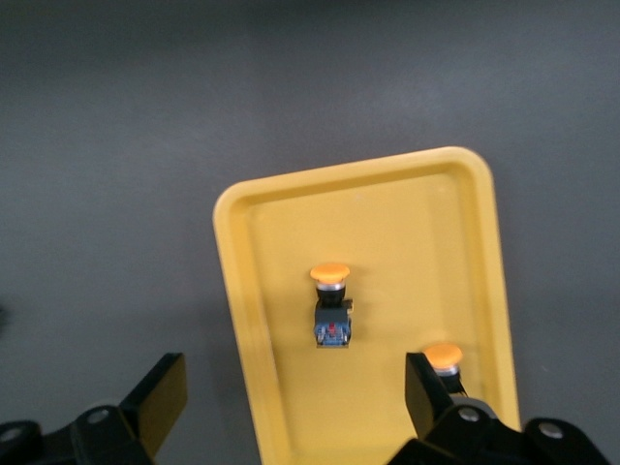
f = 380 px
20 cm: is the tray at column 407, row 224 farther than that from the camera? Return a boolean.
True
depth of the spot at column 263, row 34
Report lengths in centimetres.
37.6 cm
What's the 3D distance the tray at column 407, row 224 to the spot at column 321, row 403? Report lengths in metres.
0.220 m
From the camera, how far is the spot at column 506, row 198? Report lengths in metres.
0.368 m
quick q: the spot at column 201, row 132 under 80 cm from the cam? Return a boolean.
True
